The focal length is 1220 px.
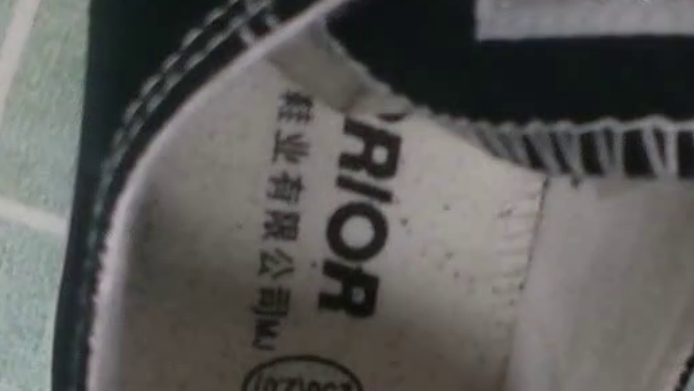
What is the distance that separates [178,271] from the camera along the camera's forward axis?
0.172m

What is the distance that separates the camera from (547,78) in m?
0.116

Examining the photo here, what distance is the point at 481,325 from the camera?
0.179 meters

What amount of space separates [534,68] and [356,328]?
0.070 meters

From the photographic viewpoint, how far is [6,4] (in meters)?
0.183

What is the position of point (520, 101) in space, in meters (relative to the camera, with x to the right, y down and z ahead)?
(0.017, -0.009, 0.118)

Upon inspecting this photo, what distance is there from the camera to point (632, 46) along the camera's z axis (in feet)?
0.365

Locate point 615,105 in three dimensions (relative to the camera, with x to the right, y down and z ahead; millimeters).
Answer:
(25, -8, 113)

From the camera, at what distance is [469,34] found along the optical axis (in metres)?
0.120

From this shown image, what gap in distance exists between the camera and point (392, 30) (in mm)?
125

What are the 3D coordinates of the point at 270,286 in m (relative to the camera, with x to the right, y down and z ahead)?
(-0.011, 0.013, 0.174)

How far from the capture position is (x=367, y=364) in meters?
0.178

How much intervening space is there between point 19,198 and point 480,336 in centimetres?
7.2

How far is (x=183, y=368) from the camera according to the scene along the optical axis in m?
0.175

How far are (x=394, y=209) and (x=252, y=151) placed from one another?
0.022 metres
